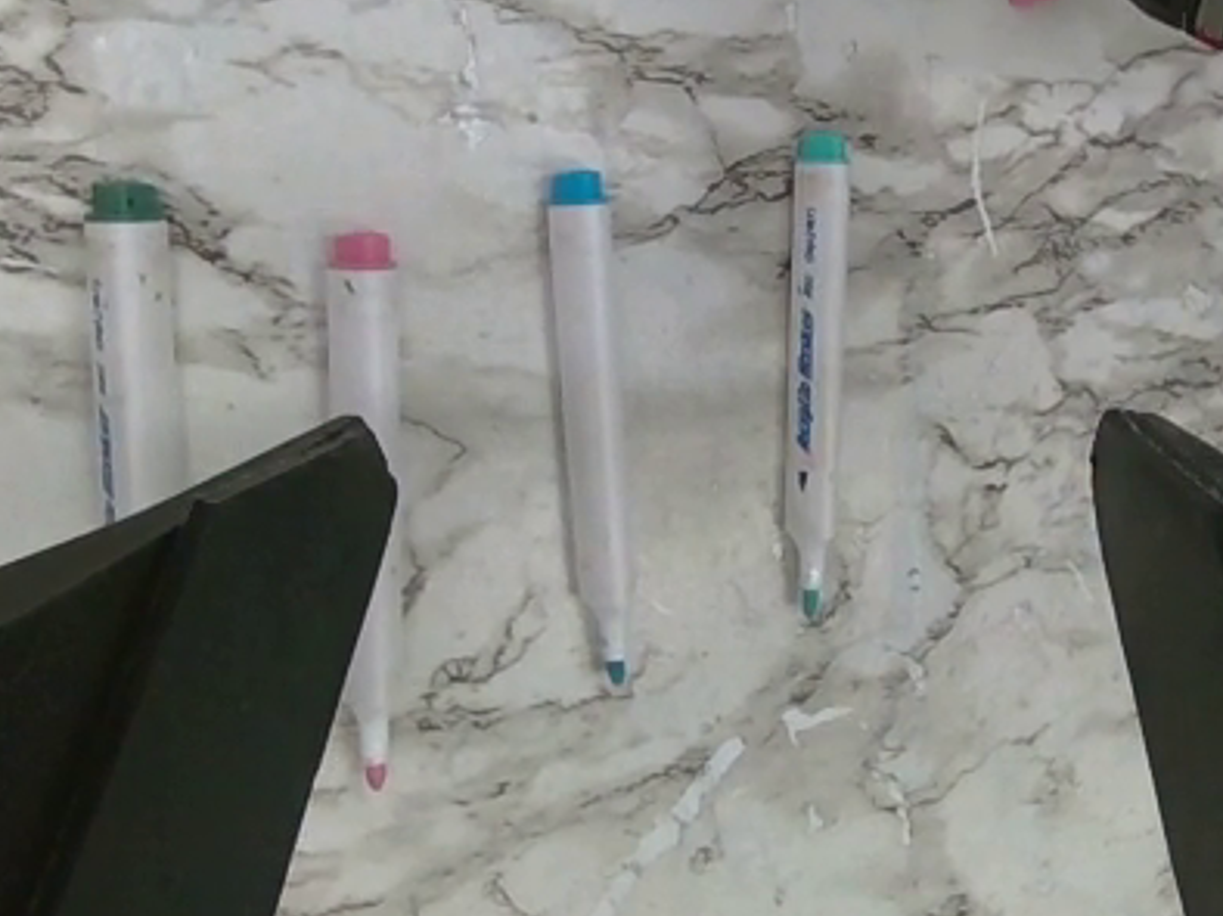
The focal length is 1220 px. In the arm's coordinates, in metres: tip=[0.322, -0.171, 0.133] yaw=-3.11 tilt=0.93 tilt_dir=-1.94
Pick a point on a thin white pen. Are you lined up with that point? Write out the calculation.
Thin white pen: at (817, 336)
Going straight down, the gripper lands at: (495, 355)
Error right in the picture ~ 0.071 m
Error up in the picture ~ 0.001 m
Picture right, in the arm's axes = (cos(yaw), sin(yaw)) = (cos(-3.11), sin(-3.11)) = (-1.000, -0.032)
Picture up, in the arm's axes = (-sin(yaw), cos(yaw)) = (0.032, -1.000)
Move = error right * picture right + error up * picture up = 0.071 * (-1.000, -0.032) + 0.001 * (0.032, -1.000) = (-0.071, -0.003) m
New position = tip + move = (0.322, -0.171) + (-0.071, -0.003) = (0.251, -0.174) m
Distance to move = sqrt((-0.071)**2 + (-0.003)**2) = 0.071 m
Lined up (within 0.02 m)? 0.071 >= 0.02, so no
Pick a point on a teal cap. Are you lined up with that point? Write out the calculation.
Teal cap: at (119, 197)
Going straight down, the gripper lands at: (495, 355)
Error right in the picture ~ -0.068 m
Error up in the picture ~ 0.032 m
Picture right, in the arm's axes = (cos(yaw), sin(yaw)) = (cos(-3.11), sin(-3.11)) = (-1.000, -0.032)
Picture up, in the arm's axes = (-sin(yaw), cos(yaw)) = (0.032, -1.000)
Move = error right * picture right + error up * picture up = -0.068 * (-1.000, -0.032) + 0.032 * (0.032, -1.000) = (0.069, -0.030) m
New position = tip + move = (0.322, -0.171) + (0.069, -0.030) = (0.391, -0.201) m
Distance to move = sqrt(0.069**2 + (-0.030)**2) = 0.075 m
Lined up (within 0.02 m)? 0.075 >= 0.02, so no
